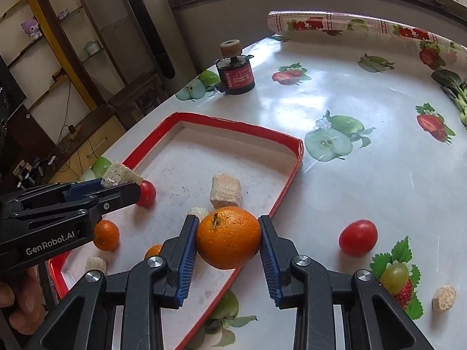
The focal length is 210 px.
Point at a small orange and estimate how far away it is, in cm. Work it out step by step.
Pixel: (230, 234)
Edge pixels: (207, 216), (250, 259)
Size in the image = √((250 − 207)² + (259 − 216)²) = 61 px
Real size ≈ 3.0 cm
Depth = focal length × real size / size in the image = 210 × 3.0 / 61 = 10.3 cm
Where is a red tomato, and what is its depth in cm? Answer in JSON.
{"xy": [359, 238], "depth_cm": 13.7}
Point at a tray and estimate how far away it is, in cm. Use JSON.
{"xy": [189, 148], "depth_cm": 29.4}
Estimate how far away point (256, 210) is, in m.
0.207
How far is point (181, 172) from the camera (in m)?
0.269
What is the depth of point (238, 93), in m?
0.357
